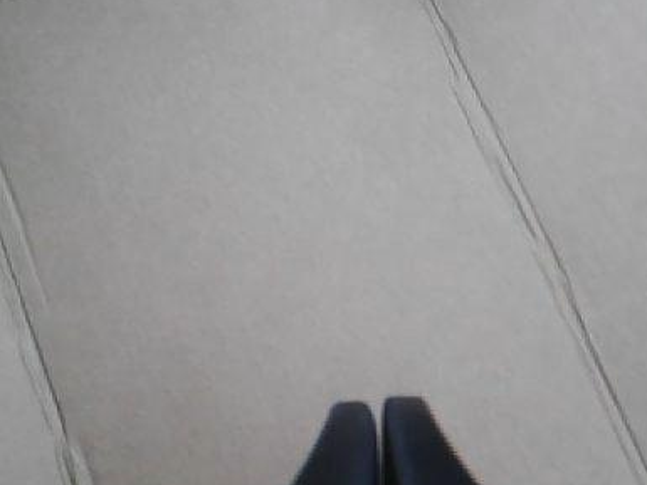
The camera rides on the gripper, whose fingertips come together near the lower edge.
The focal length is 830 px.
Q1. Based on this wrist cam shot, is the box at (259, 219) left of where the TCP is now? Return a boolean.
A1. true

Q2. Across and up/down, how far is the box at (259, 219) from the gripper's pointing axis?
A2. 3.9 cm to the left, 2.4 cm down

